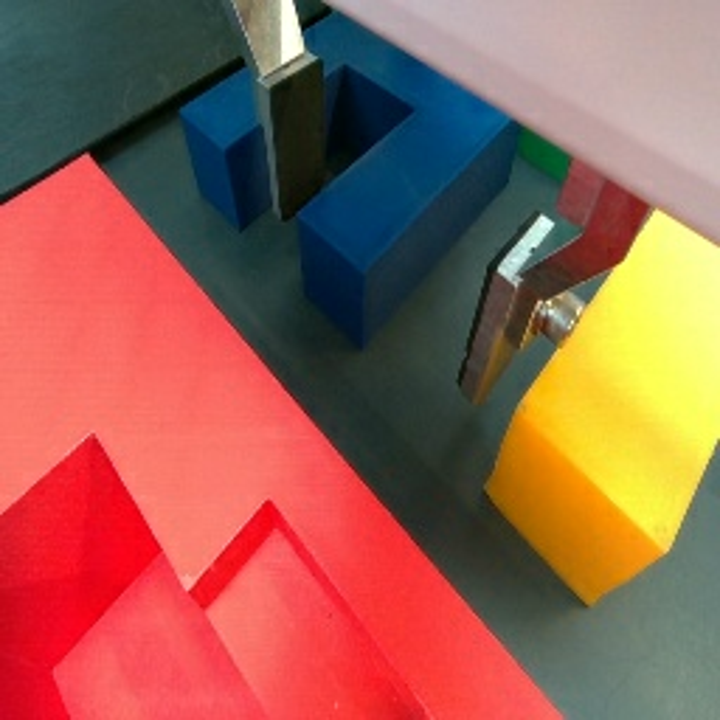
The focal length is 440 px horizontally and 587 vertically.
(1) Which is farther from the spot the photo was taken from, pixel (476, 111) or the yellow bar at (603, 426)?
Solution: Pixel (476, 111).
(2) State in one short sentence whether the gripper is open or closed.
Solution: The gripper is open.
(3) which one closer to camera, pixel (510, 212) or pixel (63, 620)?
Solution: Pixel (63, 620).
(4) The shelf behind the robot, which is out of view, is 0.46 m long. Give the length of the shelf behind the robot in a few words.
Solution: 0.46 m
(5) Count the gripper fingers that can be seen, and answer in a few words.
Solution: Two fingers
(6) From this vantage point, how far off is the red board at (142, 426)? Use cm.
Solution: Roughly 8.3 cm.
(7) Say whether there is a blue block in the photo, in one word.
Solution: Yes
